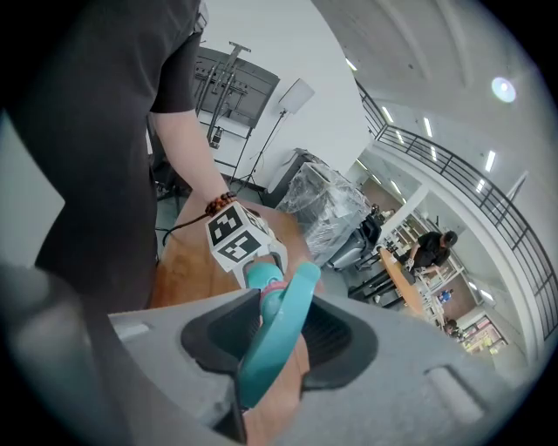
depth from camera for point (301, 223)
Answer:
102.5 centimetres.
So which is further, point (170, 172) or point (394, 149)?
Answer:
Point (394, 149).
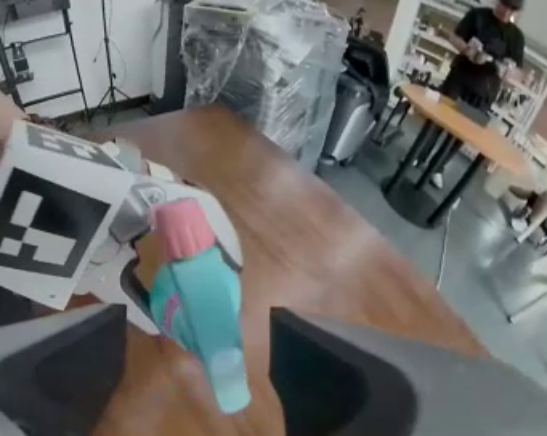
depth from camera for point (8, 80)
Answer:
67.4 centimetres.
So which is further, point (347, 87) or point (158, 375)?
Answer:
Point (347, 87).
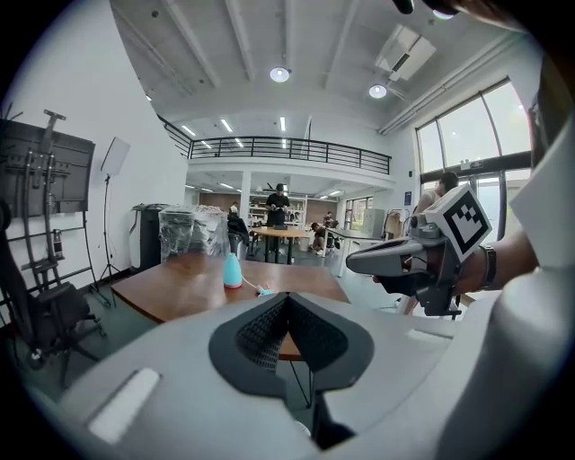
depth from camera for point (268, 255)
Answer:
223.1 centimetres.
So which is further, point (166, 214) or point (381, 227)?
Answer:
Point (381, 227).
